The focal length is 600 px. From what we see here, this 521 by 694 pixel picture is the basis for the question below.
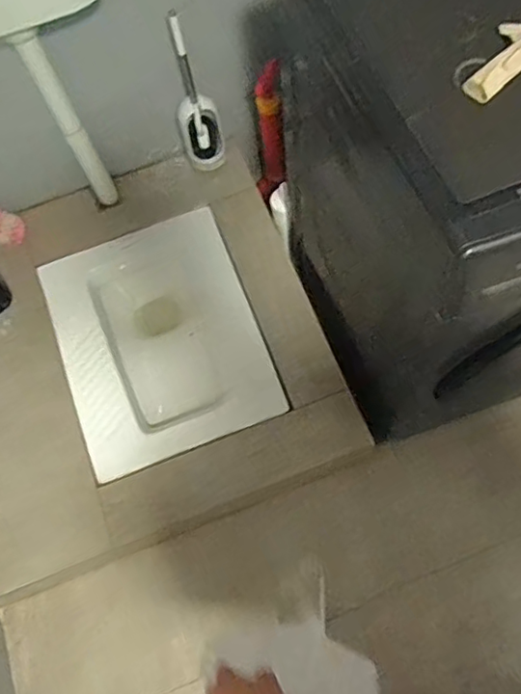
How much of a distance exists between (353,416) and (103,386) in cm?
56.5

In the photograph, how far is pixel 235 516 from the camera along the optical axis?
130.9cm

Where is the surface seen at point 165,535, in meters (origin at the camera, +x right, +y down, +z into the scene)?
(-0.202, 0.402, 1.279)

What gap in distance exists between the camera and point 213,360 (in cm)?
140.7

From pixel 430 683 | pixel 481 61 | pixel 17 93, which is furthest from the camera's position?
pixel 17 93

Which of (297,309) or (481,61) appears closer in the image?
(481,61)

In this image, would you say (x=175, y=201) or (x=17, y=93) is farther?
(x=175, y=201)

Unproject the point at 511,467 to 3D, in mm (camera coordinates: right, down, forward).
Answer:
(581, 278, 1384)

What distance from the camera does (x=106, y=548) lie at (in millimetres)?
1279

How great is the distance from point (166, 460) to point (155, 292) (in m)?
0.490

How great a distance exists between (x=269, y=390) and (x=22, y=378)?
0.604 m

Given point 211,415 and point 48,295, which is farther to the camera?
point 48,295

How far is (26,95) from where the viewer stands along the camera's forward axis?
1.371 meters

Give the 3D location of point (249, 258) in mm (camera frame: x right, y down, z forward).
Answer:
(-27, -217, 1466)

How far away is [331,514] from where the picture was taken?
130.2cm

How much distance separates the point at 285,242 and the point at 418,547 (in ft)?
2.502

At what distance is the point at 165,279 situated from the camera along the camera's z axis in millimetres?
1584

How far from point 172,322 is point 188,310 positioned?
5.5cm

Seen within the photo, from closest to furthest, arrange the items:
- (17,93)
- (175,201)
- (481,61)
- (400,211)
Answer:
(481,61), (400,211), (17,93), (175,201)

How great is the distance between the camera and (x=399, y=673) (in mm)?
1216

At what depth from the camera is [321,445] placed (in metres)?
1.321

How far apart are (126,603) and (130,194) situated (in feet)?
3.369

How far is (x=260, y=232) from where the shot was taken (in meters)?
1.480
